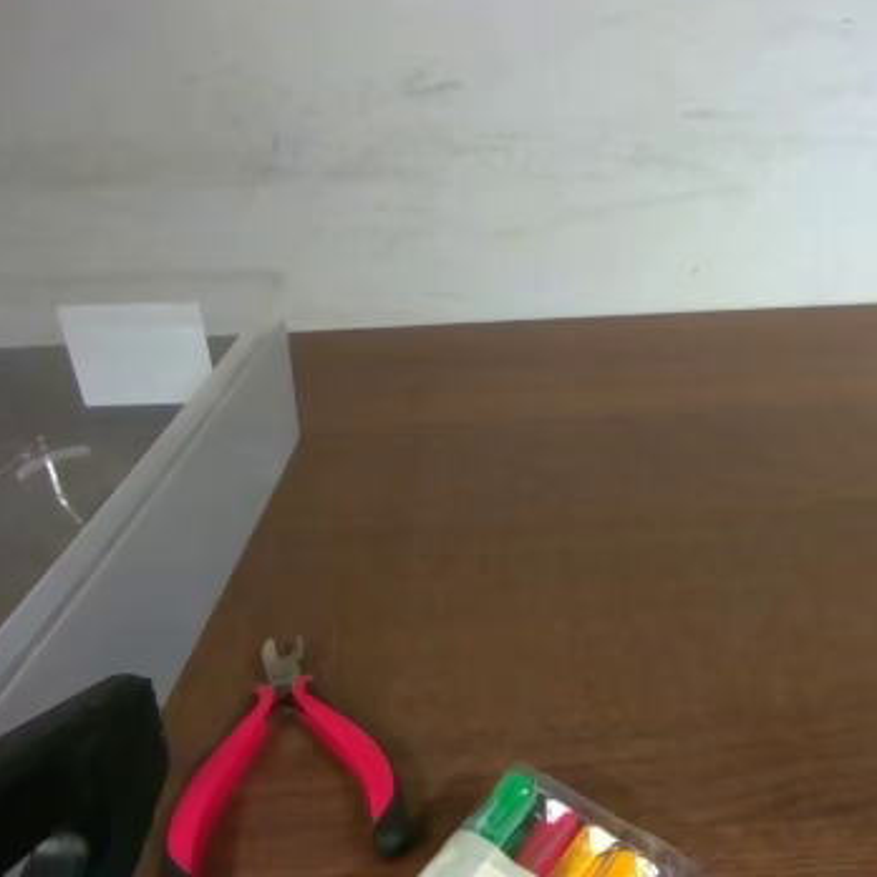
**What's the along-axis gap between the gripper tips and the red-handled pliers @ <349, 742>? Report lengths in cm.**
13.7 centimetres

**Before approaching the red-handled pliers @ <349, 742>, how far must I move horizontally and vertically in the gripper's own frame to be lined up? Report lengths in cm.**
left 7.3 centimetres / down 15.3 centimetres

